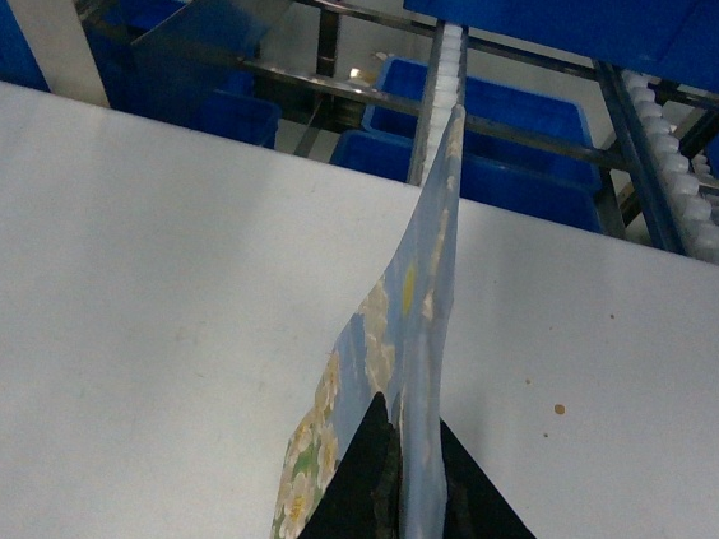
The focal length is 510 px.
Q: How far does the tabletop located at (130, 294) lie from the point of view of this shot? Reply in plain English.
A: Looks like 24.2 centimeters.
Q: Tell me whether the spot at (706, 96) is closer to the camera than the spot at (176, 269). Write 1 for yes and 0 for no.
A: 0
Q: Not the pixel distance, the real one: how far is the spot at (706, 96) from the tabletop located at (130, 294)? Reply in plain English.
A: Looks like 70.9 centimeters.
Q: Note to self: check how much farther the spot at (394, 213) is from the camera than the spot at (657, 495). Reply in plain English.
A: Depth difference is 6.8 centimeters.
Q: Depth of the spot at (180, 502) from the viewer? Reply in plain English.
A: It's roughly 19.7 centimeters from the lens.
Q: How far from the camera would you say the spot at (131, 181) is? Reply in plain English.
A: It's 27.6 centimeters away.
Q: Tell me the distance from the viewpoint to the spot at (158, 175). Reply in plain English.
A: About 28.0 centimeters.
